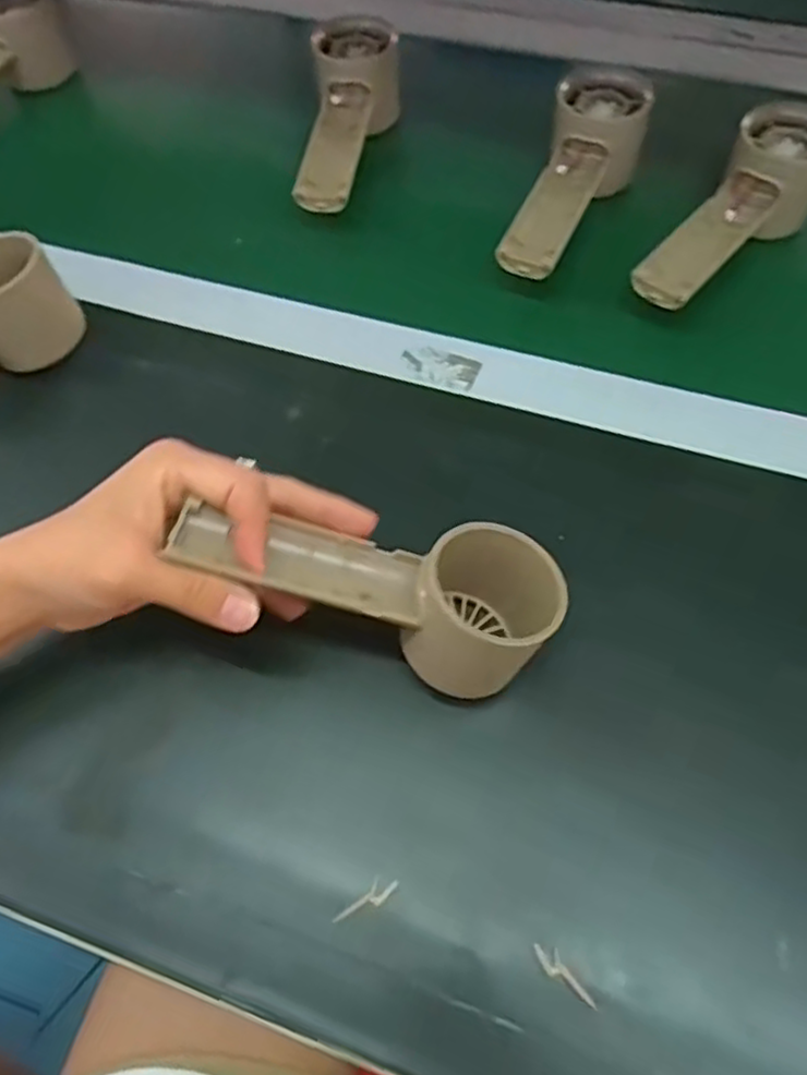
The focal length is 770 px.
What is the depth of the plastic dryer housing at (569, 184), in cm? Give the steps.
Endpoints: (615, 68), (535, 281)
Real size ≈ 14.2 cm
Size in pixels = √((615 - 535)² + (281 - 68)²) = 228 px
Distance = focal length · real size / size in pixels = 770 · 14.2 / 228 = 48.0 cm
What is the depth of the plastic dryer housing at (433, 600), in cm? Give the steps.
Endpoints: (187, 501), (525, 664)
Real size ≈ 15.7 cm
Size in pixels = √((525 - 187)² + (664 - 501)²) = 375 px
Distance = focal length · real size / size in pixels = 770 · 15.7 / 375 = 32.2 cm
